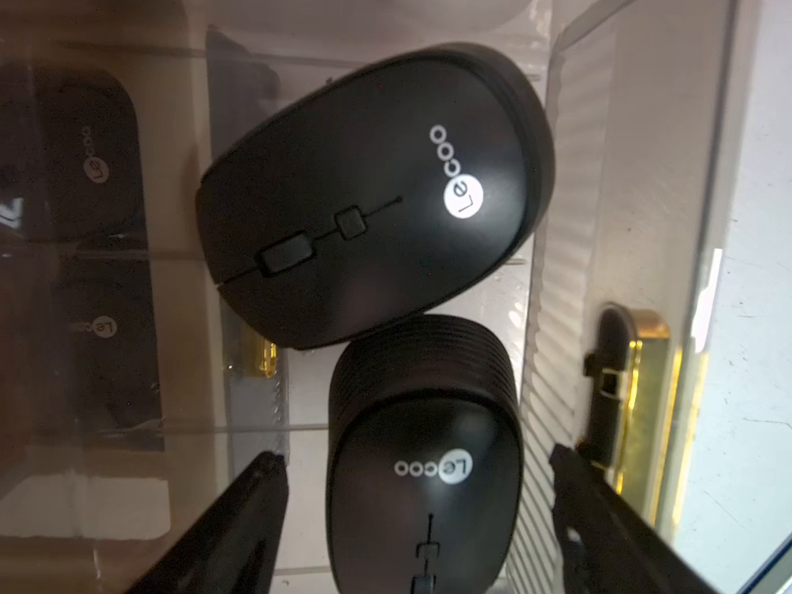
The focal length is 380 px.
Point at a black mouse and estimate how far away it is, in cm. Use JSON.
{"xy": [426, 488], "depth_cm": 10.3}
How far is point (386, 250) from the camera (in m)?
0.098
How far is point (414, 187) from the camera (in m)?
0.095
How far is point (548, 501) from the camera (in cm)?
21.1
